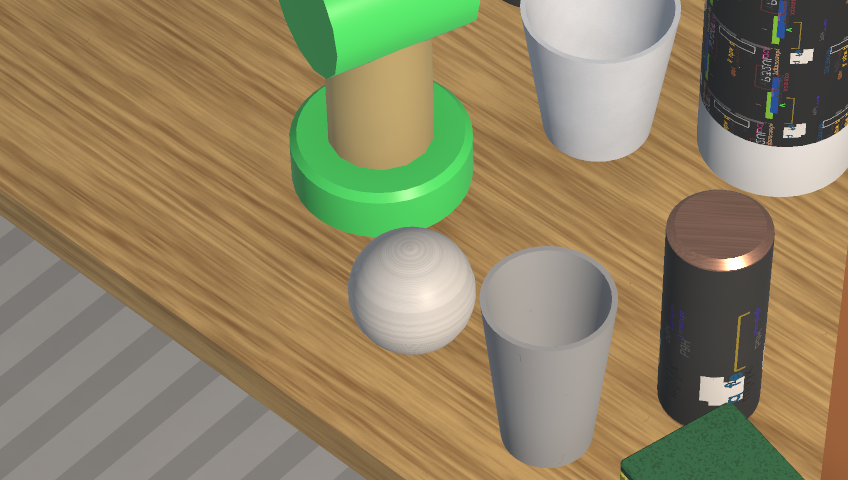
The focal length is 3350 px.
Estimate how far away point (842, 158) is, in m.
1.826
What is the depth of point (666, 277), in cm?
165.5
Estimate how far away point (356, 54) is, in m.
1.707
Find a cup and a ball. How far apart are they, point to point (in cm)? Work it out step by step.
Cup: at (599, 91), depth ≈ 179.2 cm
Ball: at (411, 290), depth ≈ 171.0 cm
Difference across the image ≈ 14.5 cm
Depth difference = 179.2 − 171.0 = 8.2 cm
Straight-line distance = √(difference across the image² + depth difference²) = √(14.5² + 8.2²) = 16.7 cm
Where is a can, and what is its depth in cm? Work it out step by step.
Pixel: (714, 304)
Edges: (662, 305), (767, 311)
Size in pixels = √((767 − 662)² + (311 − 305)²) = 105 px
Real size ≈ 5.2 cm
Depth = focal length × real size / size in pixels = 3350 × 5.2 / 105 = 165.9 cm
